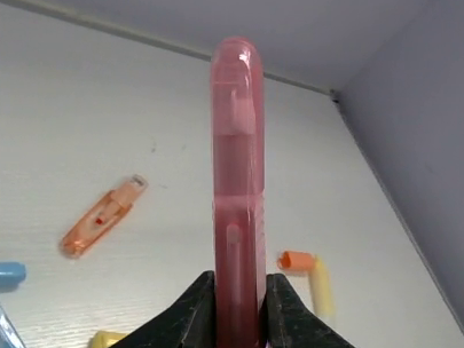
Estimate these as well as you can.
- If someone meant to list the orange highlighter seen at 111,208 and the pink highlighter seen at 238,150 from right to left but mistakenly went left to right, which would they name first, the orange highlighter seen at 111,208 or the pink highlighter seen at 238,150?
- The orange highlighter.
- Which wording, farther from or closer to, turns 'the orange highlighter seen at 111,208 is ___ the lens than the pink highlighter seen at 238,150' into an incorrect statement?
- Closer to.
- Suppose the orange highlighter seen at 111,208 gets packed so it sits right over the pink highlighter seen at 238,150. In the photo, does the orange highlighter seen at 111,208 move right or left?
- Right.
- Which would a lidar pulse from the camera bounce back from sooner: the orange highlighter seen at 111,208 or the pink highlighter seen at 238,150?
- The pink highlighter.
